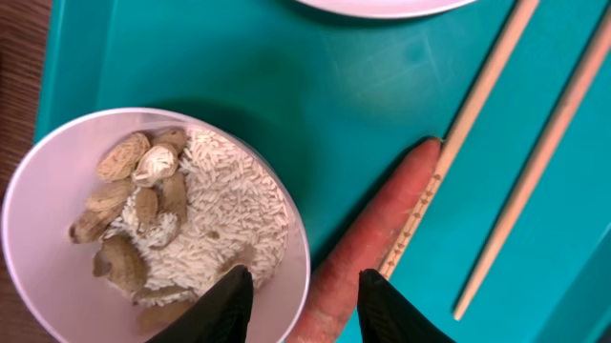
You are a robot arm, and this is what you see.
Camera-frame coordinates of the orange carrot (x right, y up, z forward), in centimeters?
[2.5, -3.7, 14.6]
